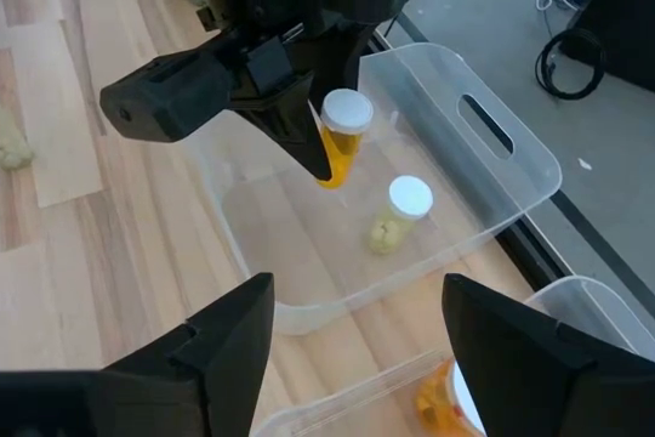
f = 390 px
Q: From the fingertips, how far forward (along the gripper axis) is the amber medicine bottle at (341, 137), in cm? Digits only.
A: 11.8
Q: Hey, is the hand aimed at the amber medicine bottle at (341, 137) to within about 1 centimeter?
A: nope
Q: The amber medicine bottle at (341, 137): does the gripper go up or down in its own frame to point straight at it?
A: up
